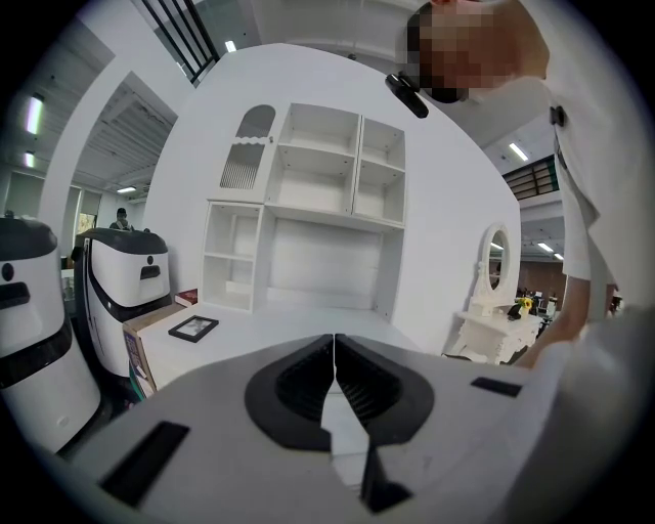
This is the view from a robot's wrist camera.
Less than 40 cm from the camera: is that where pixel (384, 281) is? (Y/N) Answer: N
Could you estimate how far pixel (304, 219) is from the camera, in centimetres? Answer: In this image, the depth of pixel (304, 219) is roughly 86.8 cm.
What depth does the camera see pixel (224, 323) at, in centimetres? Answer: Looking through the camera, pixel (224, 323) is about 50.6 cm away.
Find the depth of pixel (215, 352). I need it in centimetres. Answer: From the viewpoint of this photo, pixel (215, 352) is 34.0 cm away.
how far away is pixel (320, 184) from the camera in this shot
I need it in centimetres. Answer: The depth of pixel (320, 184) is 90.9 cm.
Answer this for the image: pixel (218, 198) closer to the camera than pixel (271, 219)? (Y/N) Answer: Y
how far apart pixel (304, 219) and pixel (224, 323)
I need it in centimetres. Answer: Going straight from pixel (304, 219) to pixel (224, 323) covers 65.8 cm.
Let me check the distance from pixel (320, 184) to pixel (218, 198). I need it in centimetres. Answer: The distance of pixel (320, 184) from pixel (218, 198) is about 58.5 cm.
